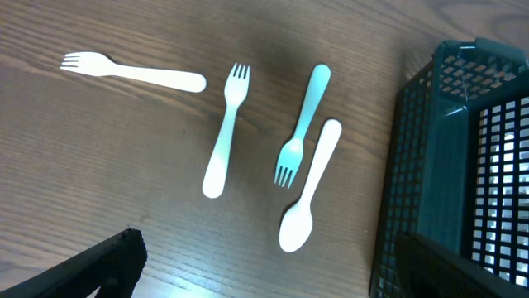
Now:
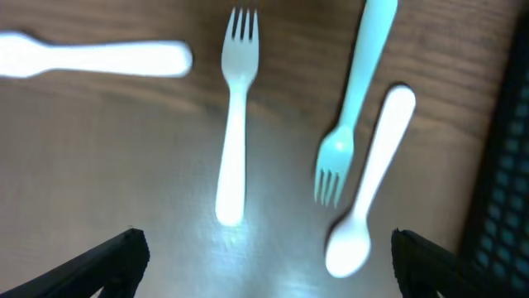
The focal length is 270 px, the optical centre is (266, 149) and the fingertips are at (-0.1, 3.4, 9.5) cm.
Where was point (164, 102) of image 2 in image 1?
[181, 107]
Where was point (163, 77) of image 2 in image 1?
[185, 91]
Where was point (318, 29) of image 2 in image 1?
[284, 81]
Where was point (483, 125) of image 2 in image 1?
[384, 151]
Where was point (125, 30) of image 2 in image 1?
[166, 63]
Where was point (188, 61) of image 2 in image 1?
[204, 85]
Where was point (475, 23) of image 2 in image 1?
[374, 92]
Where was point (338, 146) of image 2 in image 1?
[292, 149]
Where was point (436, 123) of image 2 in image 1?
[355, 146]
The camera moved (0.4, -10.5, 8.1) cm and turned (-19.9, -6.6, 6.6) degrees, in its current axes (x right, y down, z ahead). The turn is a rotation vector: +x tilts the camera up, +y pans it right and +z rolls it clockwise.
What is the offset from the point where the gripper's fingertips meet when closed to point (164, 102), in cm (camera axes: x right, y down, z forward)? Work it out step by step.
Same point in image 1: (181, 107)
Lens distortion: small
With the camera's turn undone = (181, 107) rotated by (19.9, 6.6, -6.6) degrees = (196, 14)
Parallax in y = 14 - 102 = -88 px
Pixels from centre = 14 - 149 = -135 px
Depth = (focal length * move down - pixels from centre * move ahead) / parallax = (270 * (-10.5) - (-135) * 8.1) / (-88) = (-2835 - (-1093.5)) / (-88) = -1741.5 / (-88) = 19.8 cm
Right of the camera = (x - centre x) * depth / focal length = (164 - 266) * 19.8 / 270 = -7.5 cm
Down from the camera = (y - centre y) * depth / focal length = (102 - 149) * 19.8 / 270 = -3.4 cm
Offset = (right, down, depth) - fingertips = (-7.5, -3.4, 19.8) - (-0.1, 3.4, 9.5) = (-7.4, -6.8, 10.3) cm
Between the fingers? no
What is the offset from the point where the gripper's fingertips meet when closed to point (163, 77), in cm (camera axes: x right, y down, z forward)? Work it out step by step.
Same point in image 1: (185, 91)
Lens distortion: small
With the camera's turn undone = (185, 91) rotated by (19.9, 6.6, -6.6) degrees = (197, -6)
Parallax in y = -6 - 77 = -83 px
Pixels from centre = -6 - 149 = -155 px
Depth = (focal length * move down - pixels from centre * move ahead) / parallax = (270 * (-10.5) - (-155) * 8.1) / (-83) = (-2835 - (-1255.5)) / (-83) = -1579.5 / (-83) = 19.0 cm
Right of the camera = (x - centre x) * depth / focal length = (163 - 266) * 19.0 / 270 = -7.2 cm
Down from the camera = (y - centre y) * depth / focal length = (77 - 149) * 19.0 / 270 = -5.1 cm
Offset = (right, down, depth) - fingertips = (-7.2, -5.1, 19.0) - (-0.1, 3.4, 9.5) = (-7.1, -8.5, 9.5) cm
Between the fingers? no
